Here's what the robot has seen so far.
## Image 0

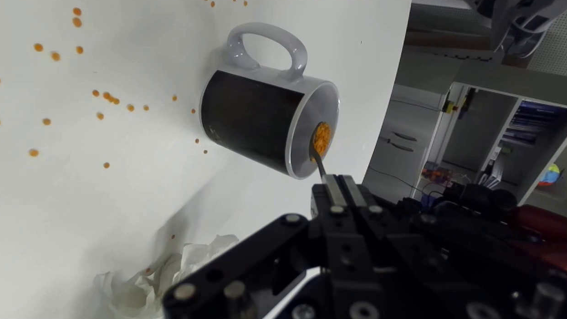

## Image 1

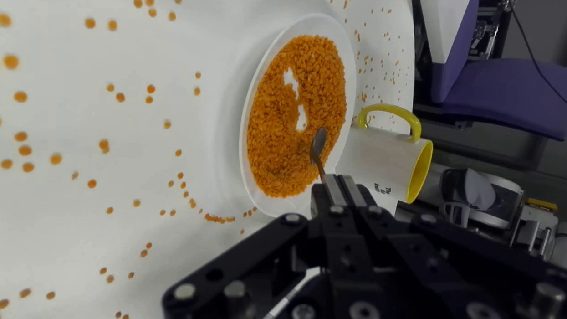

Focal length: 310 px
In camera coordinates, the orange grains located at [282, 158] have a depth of 28.9 cm.
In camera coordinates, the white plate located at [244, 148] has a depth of 23.7 cm.
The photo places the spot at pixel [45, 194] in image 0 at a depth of 19.6 cm.
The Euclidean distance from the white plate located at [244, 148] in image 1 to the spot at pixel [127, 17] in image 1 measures 11.4 cm.
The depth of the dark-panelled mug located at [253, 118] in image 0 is 24.5 cm.
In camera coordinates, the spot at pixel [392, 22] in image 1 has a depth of 42.8 cm.
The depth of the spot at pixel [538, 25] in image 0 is 100.4 cm.
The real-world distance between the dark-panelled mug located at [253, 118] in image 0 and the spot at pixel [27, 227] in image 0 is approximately 16.5 cm.
